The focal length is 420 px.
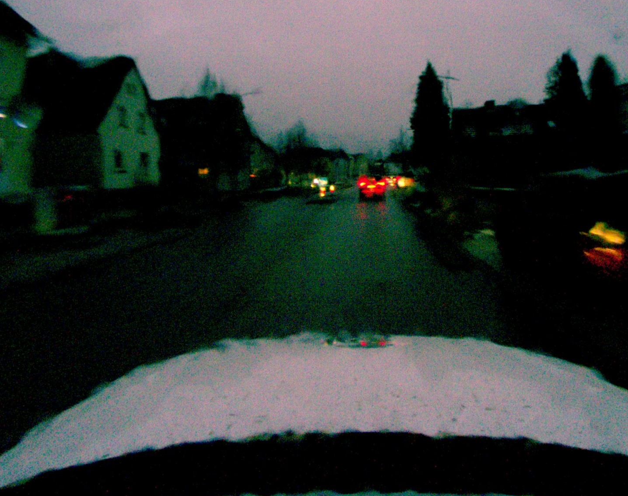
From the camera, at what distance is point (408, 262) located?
299 inches

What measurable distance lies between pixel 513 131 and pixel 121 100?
32327mm

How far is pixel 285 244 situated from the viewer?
33.3 feet

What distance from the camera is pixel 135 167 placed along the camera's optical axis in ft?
97.5

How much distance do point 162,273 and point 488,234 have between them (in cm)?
669

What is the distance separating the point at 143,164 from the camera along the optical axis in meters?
31.0

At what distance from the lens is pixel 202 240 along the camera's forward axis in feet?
38.8

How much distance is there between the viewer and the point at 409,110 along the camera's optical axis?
121ft

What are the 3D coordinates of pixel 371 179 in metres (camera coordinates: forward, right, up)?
(27.09, 3.83, 4.39)

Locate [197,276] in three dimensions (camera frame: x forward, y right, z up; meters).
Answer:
(7.41, -1.89, -0.42)

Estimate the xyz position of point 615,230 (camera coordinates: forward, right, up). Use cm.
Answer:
(429, 322, 16)

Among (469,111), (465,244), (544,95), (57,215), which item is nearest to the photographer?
(465,244)

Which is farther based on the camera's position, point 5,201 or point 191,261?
point 5,201

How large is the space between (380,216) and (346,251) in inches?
283

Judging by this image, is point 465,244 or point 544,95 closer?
point 465,244

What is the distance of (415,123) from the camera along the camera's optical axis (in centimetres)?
3695

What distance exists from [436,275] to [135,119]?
93.1 feet

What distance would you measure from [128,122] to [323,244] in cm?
2404

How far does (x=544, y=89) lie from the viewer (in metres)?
45.2

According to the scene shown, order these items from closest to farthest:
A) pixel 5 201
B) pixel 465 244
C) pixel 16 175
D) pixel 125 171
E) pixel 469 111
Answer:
pixel 465 244, pixel 5 201, pixel 16 175, pixel 125 171, pixel 469 111

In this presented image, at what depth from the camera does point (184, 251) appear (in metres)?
10.2

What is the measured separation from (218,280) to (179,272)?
4.10 ft
